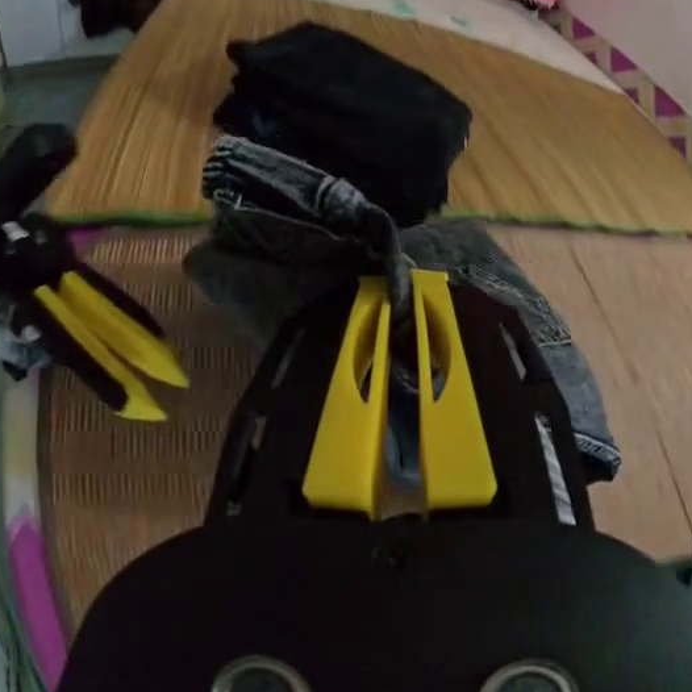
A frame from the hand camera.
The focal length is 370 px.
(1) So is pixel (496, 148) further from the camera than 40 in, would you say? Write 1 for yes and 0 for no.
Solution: 0
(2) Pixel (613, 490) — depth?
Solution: The depth is 36.1 cm.
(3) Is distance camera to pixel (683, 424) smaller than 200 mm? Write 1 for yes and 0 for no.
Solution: 0
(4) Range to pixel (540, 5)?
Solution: It's about 133.3 cm away.
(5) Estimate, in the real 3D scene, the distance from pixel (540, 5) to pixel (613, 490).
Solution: Roughly 244.7 cm in a straight line.
